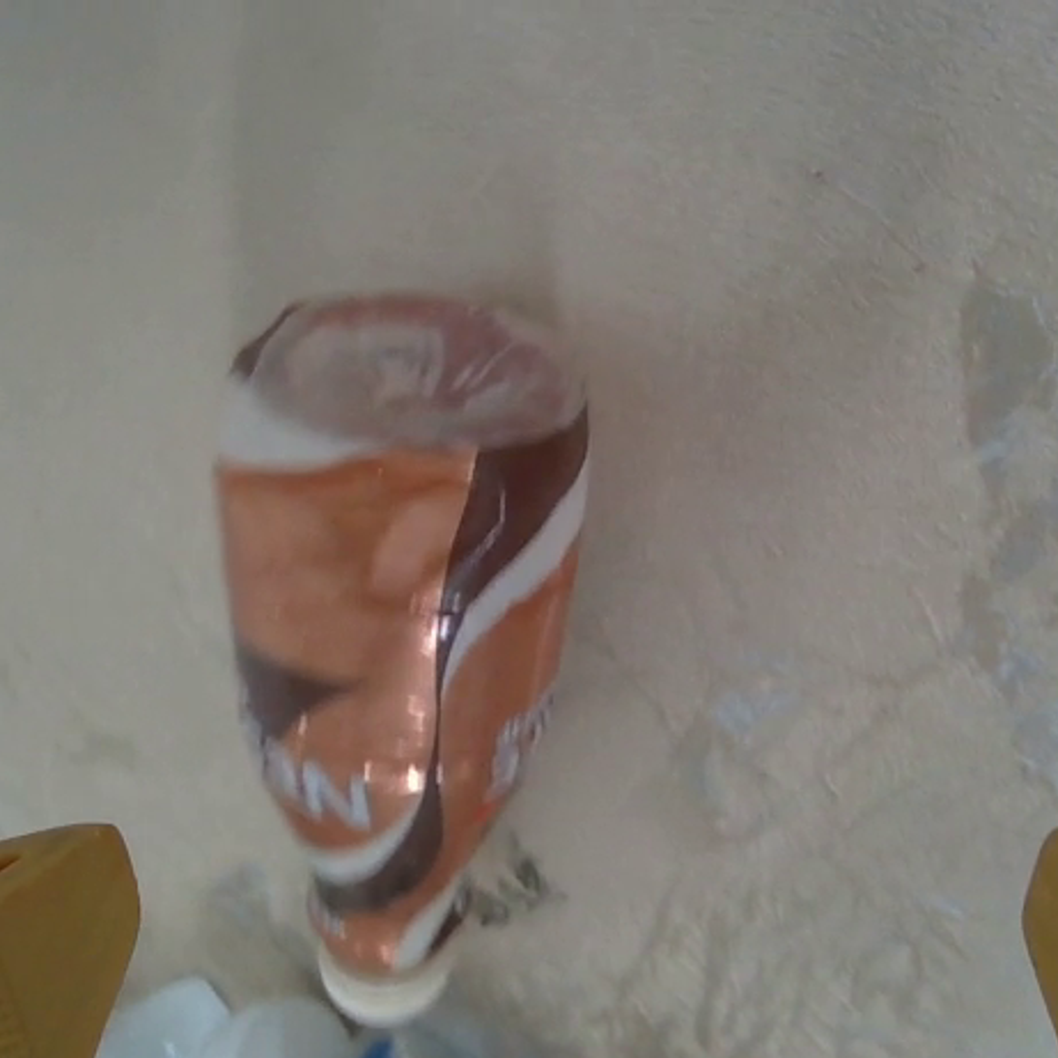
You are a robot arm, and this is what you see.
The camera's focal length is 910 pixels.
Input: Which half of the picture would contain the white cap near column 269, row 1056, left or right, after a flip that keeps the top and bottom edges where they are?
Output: Right
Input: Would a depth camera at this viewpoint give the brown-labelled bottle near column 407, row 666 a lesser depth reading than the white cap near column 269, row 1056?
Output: Yes
